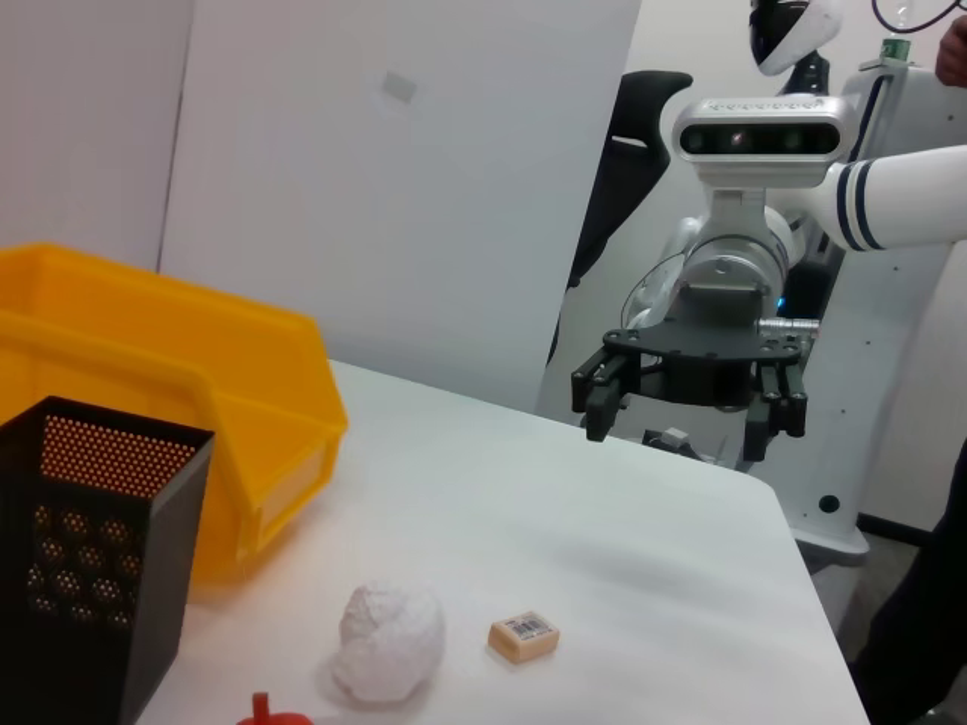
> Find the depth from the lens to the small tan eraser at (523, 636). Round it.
Approximately 0.47 m
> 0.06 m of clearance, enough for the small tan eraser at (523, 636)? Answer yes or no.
Yes
